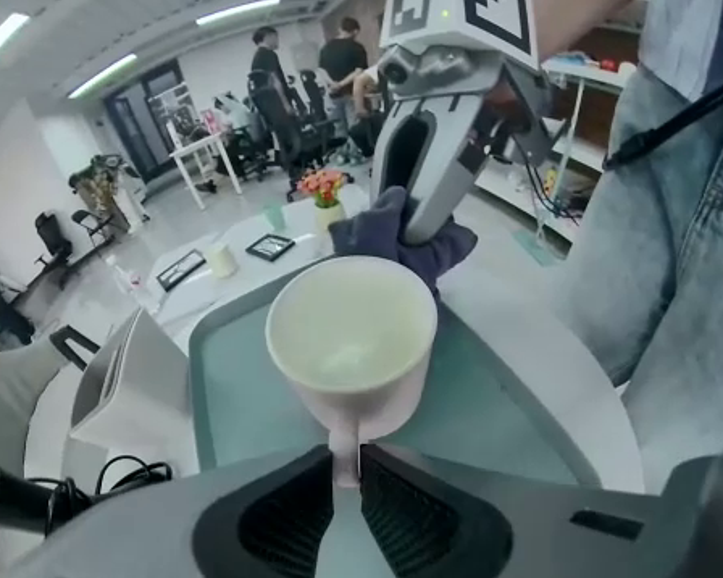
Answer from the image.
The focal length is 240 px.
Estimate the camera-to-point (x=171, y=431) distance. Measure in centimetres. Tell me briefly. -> The z-distance from the camera to point (x=171, y=431) is 14.6 cm.
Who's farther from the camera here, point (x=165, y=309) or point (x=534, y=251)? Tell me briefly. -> Between point (x=165, y=309) and point (x=534, y=251), the object deeper in the scene is point (x=534, y=251).
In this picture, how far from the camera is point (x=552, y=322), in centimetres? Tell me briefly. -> The camera is separated from point (x=552, y=322) by 21.1 cm.
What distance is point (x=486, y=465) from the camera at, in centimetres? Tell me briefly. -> The range from the camera to point (x=486, y=465) is 13.0 cm.
